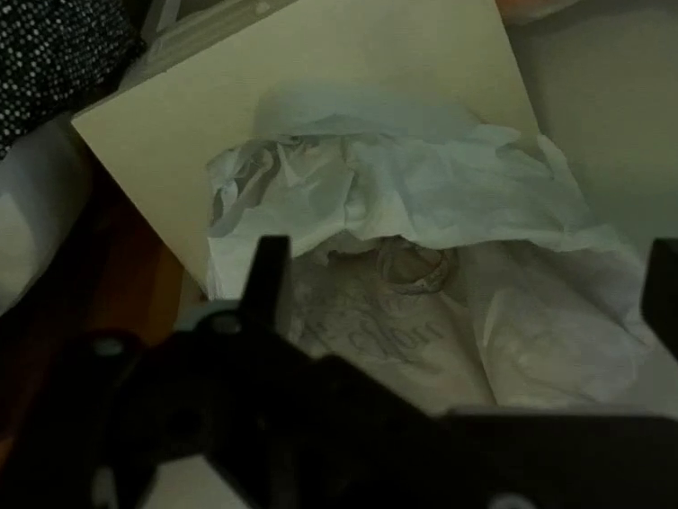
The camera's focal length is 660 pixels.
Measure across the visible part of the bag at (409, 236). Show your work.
Physical span ≈ 30.2 cm
Endpoints: (232, 149), (646, 353)
Span in the image = sqrt((646 - 232)^2 + (353 - 149)^2) = 462 px
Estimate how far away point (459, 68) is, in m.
0.634
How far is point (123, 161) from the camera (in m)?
0.635
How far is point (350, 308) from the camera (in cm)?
55.3
